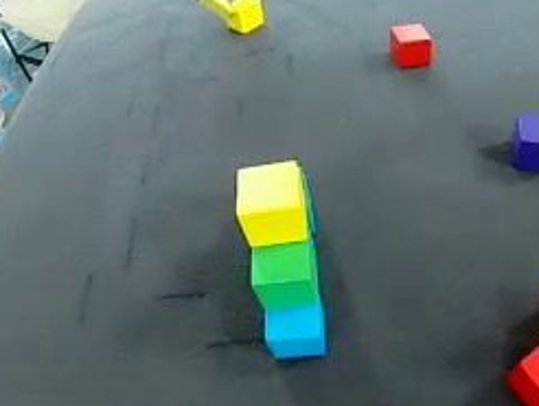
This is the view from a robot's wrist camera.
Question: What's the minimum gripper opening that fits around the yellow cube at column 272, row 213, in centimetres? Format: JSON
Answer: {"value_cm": 3.3}

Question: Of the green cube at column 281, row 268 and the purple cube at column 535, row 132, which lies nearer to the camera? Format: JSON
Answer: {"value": "green cube"}

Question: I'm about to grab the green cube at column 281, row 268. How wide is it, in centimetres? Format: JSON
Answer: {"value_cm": 3.2}

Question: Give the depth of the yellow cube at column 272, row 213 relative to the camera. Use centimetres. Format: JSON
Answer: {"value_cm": 21.8}

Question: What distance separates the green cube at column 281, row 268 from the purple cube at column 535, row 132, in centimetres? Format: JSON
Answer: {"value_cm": 21.2}

